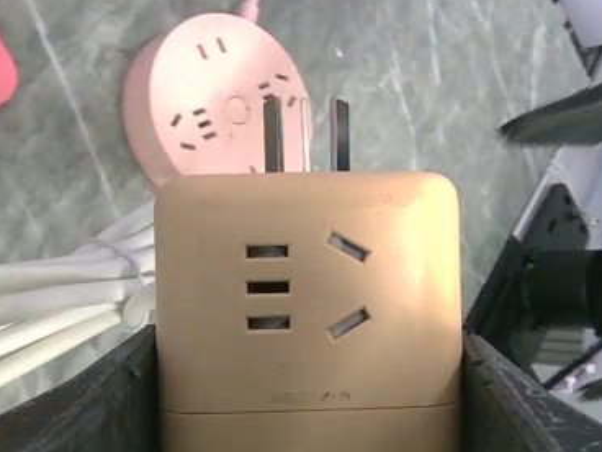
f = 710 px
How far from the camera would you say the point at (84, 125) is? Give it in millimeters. 351 millimeters.
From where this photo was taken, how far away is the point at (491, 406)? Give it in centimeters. 10.9 centimeters.
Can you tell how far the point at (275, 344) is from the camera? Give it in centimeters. 12.3 centimeters.
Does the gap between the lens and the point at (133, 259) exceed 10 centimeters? Yes.
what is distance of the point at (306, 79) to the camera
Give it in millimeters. 443 millimeters.
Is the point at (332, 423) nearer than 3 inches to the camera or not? No.
